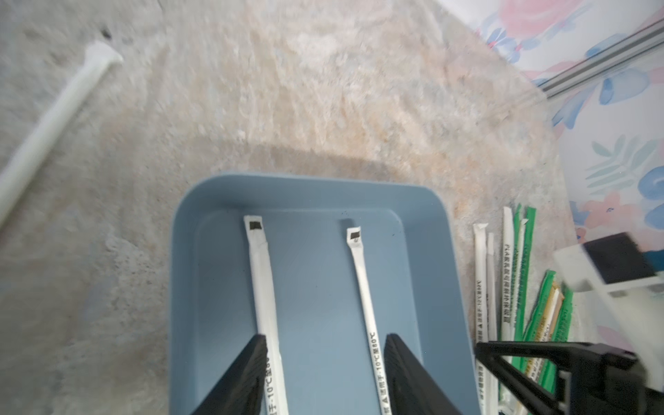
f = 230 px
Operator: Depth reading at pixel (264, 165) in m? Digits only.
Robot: 0.157
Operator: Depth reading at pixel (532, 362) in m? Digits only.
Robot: 0.261
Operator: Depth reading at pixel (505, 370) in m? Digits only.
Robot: 0.207
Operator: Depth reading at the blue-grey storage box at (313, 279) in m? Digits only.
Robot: 0.152
